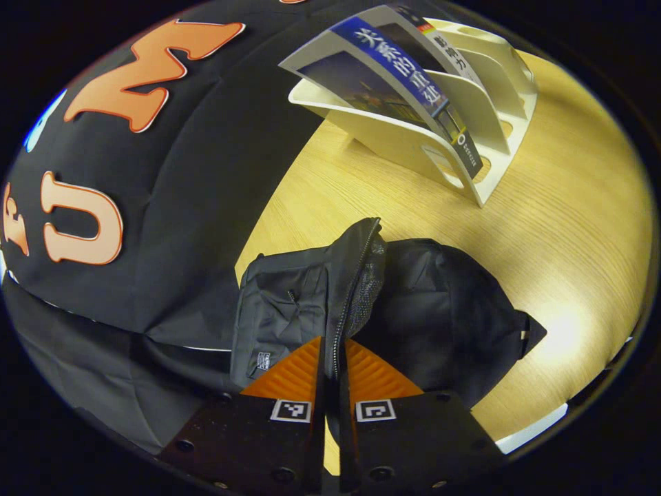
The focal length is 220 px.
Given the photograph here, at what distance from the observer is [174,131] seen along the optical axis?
34.6 centimetres

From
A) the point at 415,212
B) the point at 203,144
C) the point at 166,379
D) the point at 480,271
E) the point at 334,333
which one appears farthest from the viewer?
the point at 166,379

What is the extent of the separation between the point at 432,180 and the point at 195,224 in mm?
601

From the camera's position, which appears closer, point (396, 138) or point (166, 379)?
point (396, 138)

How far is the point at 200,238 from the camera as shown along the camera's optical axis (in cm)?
58.6

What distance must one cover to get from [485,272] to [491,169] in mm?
156

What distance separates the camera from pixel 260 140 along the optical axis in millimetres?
503

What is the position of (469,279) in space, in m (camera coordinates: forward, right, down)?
(0.183, 0.136, 0.034)

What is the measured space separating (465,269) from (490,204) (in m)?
0.121

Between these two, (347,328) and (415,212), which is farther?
(415,212)

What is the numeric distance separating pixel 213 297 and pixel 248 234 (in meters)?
0.342

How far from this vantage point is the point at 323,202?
0.471 meters

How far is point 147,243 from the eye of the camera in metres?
0.482

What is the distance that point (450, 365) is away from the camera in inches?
6.53

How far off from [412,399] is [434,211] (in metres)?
0.281

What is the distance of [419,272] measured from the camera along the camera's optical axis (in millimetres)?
221

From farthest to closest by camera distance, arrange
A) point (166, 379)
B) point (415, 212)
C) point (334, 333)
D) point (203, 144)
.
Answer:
point (166, 379), point (203, 144), point (415, 212), point (334, 333)

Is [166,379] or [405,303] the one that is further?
[166,379]

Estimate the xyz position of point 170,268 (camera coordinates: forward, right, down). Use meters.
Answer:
(0.578, -0.520, 0.073)

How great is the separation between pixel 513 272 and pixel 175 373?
1.130 metres

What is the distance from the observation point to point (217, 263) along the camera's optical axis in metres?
0.678

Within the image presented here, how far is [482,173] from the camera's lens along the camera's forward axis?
0.228 metres

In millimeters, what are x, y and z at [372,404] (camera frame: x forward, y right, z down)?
(63, 16, 67)
